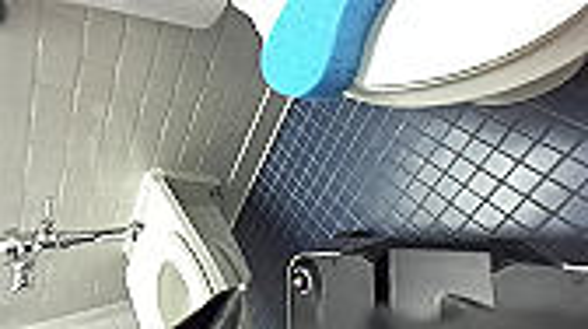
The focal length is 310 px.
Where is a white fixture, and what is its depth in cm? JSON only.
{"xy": [187, 264], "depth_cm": 74.7}
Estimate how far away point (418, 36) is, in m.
0.328
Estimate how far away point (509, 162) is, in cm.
64.9
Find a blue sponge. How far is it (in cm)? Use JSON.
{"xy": [313, 47], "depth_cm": 35.3}
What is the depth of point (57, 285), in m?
1.107
